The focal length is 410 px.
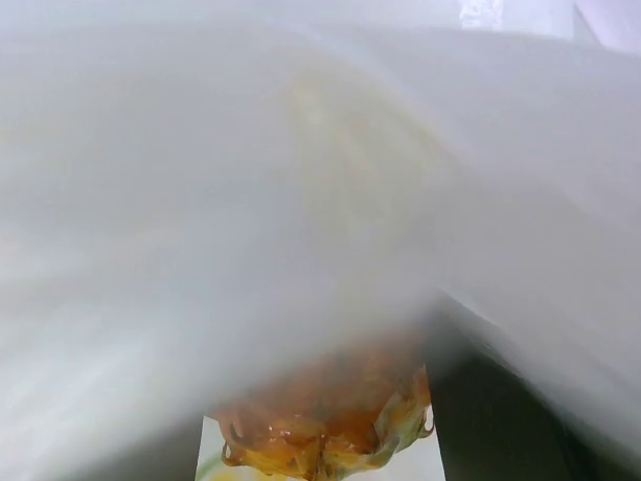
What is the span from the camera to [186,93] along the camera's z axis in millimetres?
234

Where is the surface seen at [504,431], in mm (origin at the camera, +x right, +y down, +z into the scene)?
(37, 38, 83)

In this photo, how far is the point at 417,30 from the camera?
0.834 feet

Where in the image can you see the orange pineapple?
(324,426)

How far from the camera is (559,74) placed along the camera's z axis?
271 mm

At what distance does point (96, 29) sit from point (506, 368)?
0.843ft

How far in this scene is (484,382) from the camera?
0.093 metres

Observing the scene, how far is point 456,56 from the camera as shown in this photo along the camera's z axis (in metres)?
0.260

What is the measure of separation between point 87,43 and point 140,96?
3.9 cm

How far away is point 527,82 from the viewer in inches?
10.56

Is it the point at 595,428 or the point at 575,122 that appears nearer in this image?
the point at 595,428

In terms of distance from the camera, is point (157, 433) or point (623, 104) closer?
point (157, 433)

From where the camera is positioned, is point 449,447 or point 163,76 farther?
point 163,76

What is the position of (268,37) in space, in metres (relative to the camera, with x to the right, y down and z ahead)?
(-0.031, -0.118, 0.240)

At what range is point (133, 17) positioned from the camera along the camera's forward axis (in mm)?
229

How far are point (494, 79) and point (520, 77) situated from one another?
18 millimetres

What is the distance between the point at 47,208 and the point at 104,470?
7.68 inches

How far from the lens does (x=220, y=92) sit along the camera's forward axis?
239mm
